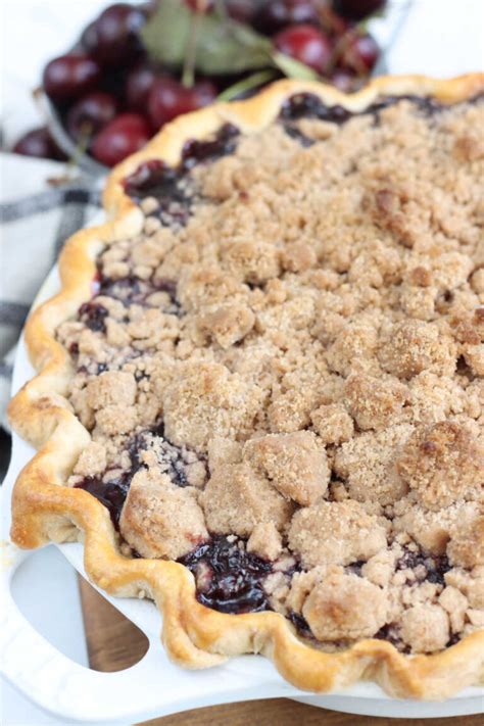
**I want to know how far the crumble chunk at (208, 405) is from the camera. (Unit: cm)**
41.3

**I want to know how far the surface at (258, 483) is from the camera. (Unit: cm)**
39.6

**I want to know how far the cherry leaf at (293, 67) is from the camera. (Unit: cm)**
53.9

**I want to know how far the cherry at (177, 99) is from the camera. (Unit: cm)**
53.8

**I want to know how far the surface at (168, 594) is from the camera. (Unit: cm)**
38.1

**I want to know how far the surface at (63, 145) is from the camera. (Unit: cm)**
56.5

